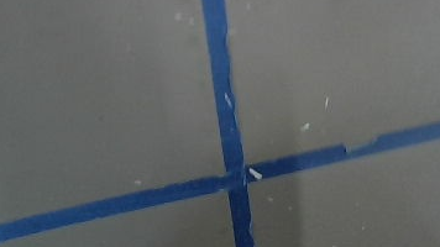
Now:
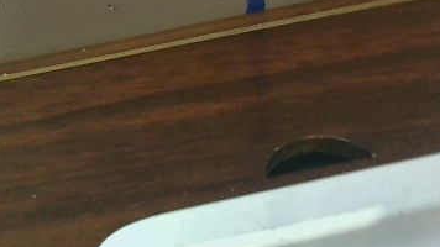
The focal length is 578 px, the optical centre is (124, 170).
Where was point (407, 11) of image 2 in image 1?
out of view
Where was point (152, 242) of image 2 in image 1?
out of view
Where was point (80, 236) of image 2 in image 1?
out of view
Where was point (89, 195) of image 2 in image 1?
out of view
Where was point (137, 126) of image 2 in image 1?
out of view
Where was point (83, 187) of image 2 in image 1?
out of view
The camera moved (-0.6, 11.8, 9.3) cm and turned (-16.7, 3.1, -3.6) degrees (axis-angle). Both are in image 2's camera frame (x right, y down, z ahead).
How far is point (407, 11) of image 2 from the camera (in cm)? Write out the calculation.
Match in image 1: out of view, so can't triangulate
Depth by eye ≈ 26.7 cm
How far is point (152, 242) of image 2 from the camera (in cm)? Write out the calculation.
Match in image 1: out of view, so can't triangulate
Depth by eye ≈ 14.3 cm
